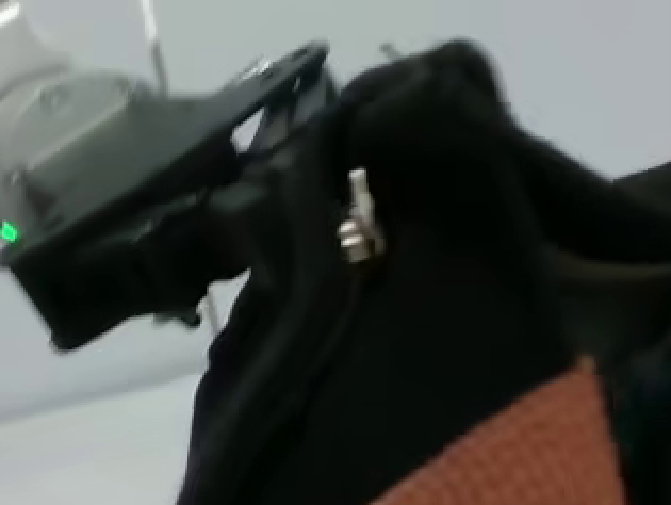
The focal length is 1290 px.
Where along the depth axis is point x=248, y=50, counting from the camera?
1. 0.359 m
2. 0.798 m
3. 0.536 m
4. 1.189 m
2

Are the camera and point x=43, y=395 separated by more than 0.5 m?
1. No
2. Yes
2

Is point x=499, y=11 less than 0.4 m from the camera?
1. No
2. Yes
1

